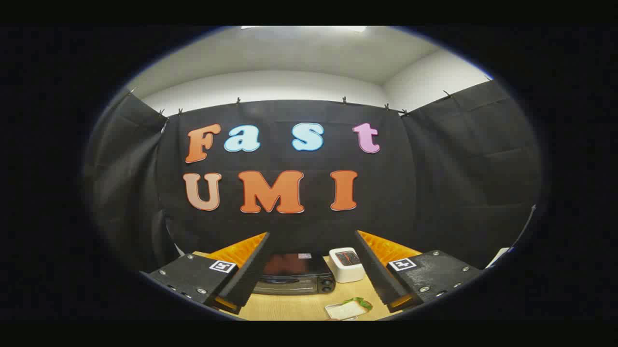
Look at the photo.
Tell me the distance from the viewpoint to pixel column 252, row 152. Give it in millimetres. Maybe 893 mm.
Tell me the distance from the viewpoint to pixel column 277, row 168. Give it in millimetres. Maybe 868 mm.
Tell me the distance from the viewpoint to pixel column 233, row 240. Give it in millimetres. Maybe 855 mm.
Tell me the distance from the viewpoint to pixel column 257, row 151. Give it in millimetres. Maybe 892 mm.
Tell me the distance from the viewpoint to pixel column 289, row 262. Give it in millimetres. Maybe 432 mm.
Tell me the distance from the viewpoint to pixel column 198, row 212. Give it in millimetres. Maybe 883 mm.
